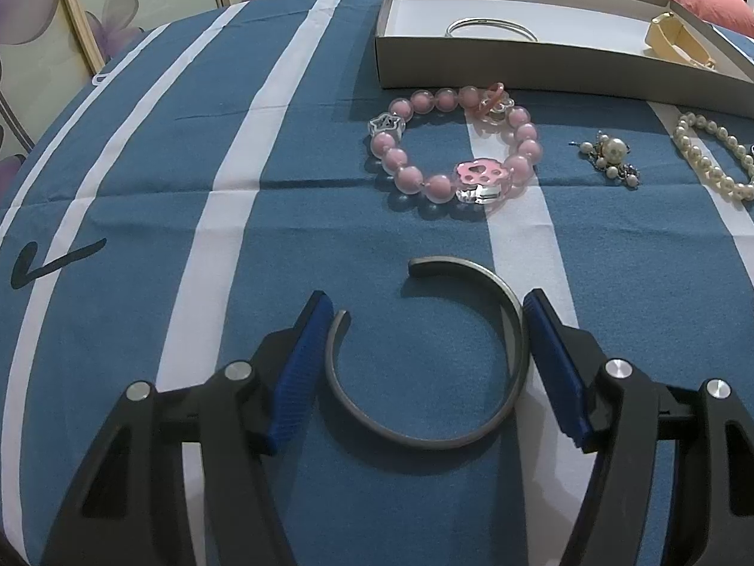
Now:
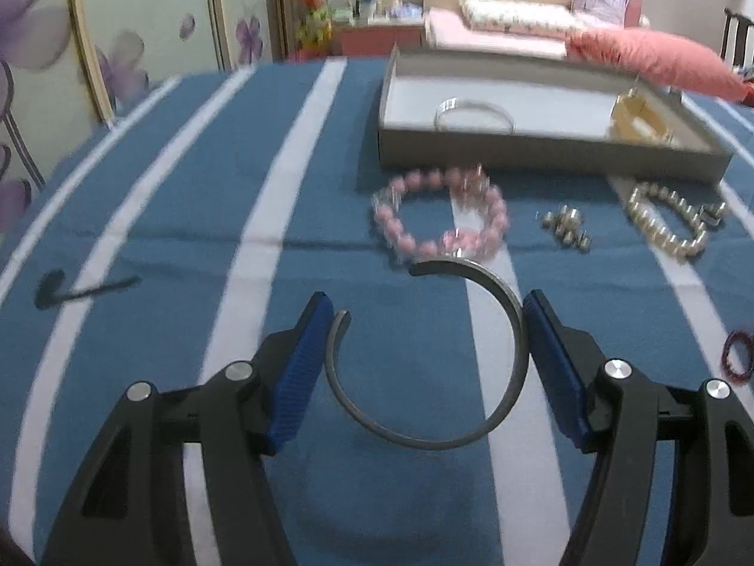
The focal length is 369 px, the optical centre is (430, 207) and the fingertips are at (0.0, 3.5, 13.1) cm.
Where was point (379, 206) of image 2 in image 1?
[377, 134]
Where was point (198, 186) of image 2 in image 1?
[173, 130]
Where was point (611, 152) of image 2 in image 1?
[652, 73]
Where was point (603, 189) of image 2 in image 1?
[646, 116]
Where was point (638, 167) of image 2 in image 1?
[681, 95]
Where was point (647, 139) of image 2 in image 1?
[689, 63]
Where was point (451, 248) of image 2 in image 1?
[468, 183]
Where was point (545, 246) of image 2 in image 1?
[583, 181]
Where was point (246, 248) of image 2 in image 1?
[220, 195]
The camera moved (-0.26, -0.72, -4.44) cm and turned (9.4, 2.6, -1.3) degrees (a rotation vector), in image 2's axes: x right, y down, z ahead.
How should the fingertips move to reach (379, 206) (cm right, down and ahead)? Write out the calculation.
Match in image 1: (377, 134)
Lens distortion: small
Without the rotation = (377, 134) rotated by (-9.4, -2.6, 1.3) degrees = (362, 194)
Shift in x = 362 − 379 = -17 px
Pixels from centre = 362 − 430 = -68 px
Depth = (focal length × move right − pixels from centre × move ahead) ÷ shift = (369 × (-0.26) − (-68) × (-4.44)) ÷ (-17) = (-95.94 − 301.92) ÷ (-17) = -397.86 ÷ (-17) = 23.4 cm
Right of the camera = (x − centre x) × depth ÷ focal length = (379 − 430) × 23.4 ÷ 369 = -3.2 cm
Down from the camera = (y − centre y) × depth ÷ focal length = (206 − 207) × 23.4 ÷ 369 = -0.1 cm
From the fingertips = (right, down, depth) − fingertips = (-3.2, -0.1, 23.4) − (0.0, 3.5, 13.1) = (-3.2, -3.6, 10.3) cm
Between the fingers? no
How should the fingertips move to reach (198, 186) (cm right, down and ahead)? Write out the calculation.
Match in image 1: (173, 130)
Lens distortion: too large to triangulate
Estimated depth ≈ 24.6 cm
Right of the camera ≈ -18.2 cm
Down from the camera ≈ -1.7 cm
From the fingertips = (right, down, depth) − fingertips = (-18.2, -1.7, 24.6) − (0.0, 3.5, 13.1) = (-18.2, -5.2, 11.5) cm
Between the fingers? no
